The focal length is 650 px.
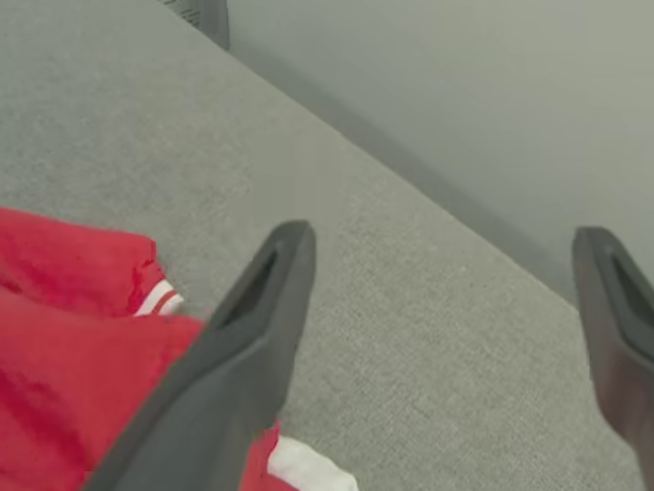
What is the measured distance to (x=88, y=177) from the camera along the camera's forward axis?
14.88 inches

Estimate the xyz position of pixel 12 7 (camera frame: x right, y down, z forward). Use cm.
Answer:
(-22.4, -17.1, 47.8)

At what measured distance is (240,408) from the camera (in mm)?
85

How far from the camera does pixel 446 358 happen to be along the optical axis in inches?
13.03

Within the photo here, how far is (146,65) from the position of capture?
45.4cm

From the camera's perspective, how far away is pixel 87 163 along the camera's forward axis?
384 millimetres

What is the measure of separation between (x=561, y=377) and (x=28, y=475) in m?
0.243

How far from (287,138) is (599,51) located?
23.3 cm

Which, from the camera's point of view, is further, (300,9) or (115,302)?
(300,9)

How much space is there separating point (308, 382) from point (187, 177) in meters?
0.147

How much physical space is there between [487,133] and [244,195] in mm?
280

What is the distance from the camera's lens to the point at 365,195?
1.317ft

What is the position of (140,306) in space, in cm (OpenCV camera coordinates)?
(-8.4, 2.7, 31.3)

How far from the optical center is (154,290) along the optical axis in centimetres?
31.7

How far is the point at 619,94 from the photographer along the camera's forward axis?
440 mm

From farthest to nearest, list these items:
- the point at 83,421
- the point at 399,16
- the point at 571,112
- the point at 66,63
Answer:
the point at 399,16 > the point at 571,112 > the point at 66,63 > the point at 83,421

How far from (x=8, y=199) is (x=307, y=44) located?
0.451m

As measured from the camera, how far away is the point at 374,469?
0.291 metres

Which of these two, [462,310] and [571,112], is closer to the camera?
[462,310]

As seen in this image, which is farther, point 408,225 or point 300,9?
point 300,9

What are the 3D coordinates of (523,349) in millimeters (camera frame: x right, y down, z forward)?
(106, 57, 342)

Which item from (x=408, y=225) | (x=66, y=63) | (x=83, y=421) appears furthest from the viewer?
(x=66, y=63)

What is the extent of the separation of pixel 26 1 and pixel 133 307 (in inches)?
11.73
